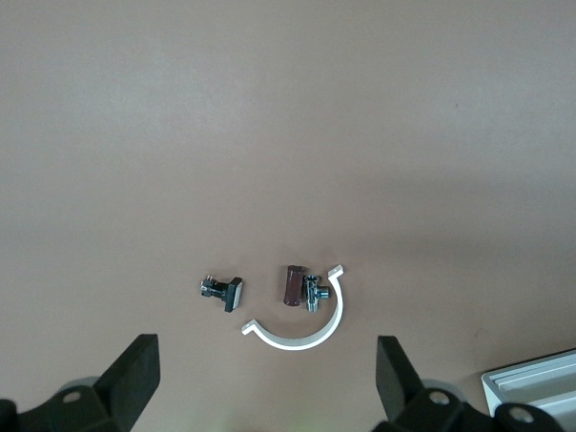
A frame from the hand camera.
Question: Tell me how far into the scene the surface at (220,373) sits, measured from the camera. Answer in a sentence.
Answer: That's 658 mm.

Question: Camera-to-white clip located at (311,341) range? Answer in a sentence.
Answer: It's roughly 619 mm from the lens.

Question: What's the 3D distance the white clip located at (311,341) to the surface at (337,83)? Tell me briefly.
Answer: Around 416 mm, point to point.

Question: How far does the camera sit from the surface at (60,377)? Answer in a sentence.
Answer: I'd say 665 mm.

Question: Can you tell how far the surface at (549,30) is from the camera? Tell me briefly.
Answer: Depth: 528 mm.

